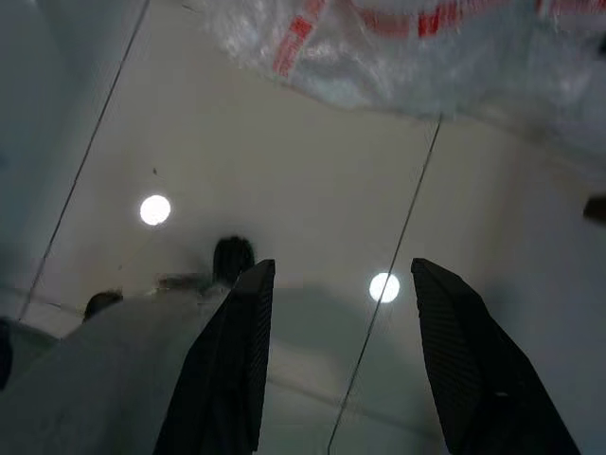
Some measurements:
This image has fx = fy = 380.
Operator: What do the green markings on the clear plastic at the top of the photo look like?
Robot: The markings on the clear plastic are red, not green.
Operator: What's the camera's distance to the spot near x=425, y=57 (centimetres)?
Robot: 55.6 centimetres
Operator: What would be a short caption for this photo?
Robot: Open gripper above a dim tiled floor
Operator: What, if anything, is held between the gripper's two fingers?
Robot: Nothing is held between the fingers, which are apart with only the floor visible between them.
